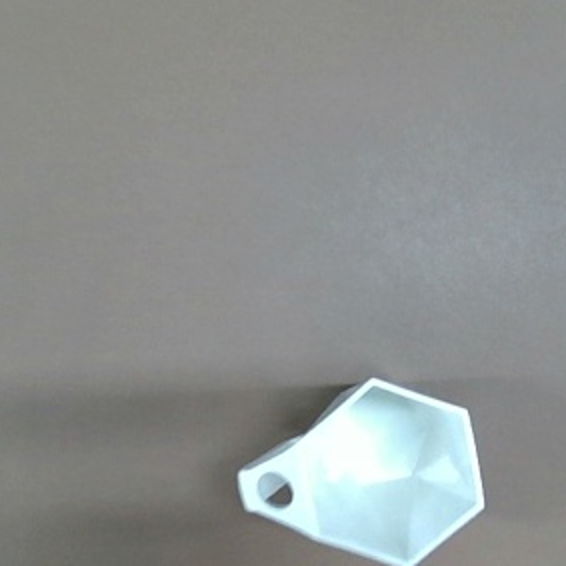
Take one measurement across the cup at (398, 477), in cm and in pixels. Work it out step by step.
True span ≈ 9.6 cm
Opposite edges: (290, 440), (483, 506)
Span in pixels = √((483 − 290)² + (506 − 440)²) = 204 px
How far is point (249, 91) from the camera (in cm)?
41.1
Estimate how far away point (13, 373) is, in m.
0.429
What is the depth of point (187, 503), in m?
0.437
